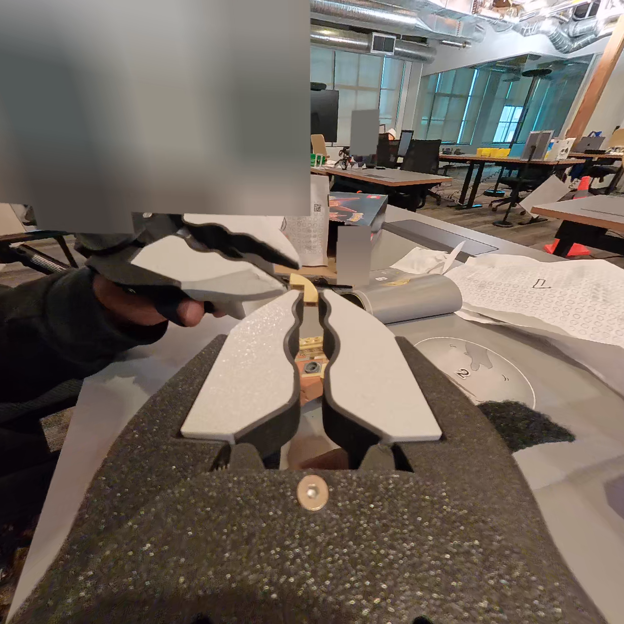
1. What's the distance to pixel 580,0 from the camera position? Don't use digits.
four thousand six millimetres
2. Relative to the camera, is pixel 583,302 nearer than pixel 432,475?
no
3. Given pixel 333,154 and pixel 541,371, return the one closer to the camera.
pixel 541,371
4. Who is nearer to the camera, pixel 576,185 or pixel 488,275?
pixel 488,275
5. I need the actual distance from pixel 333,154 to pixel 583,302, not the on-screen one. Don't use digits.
five thousand two hundred forty-eight millimetres
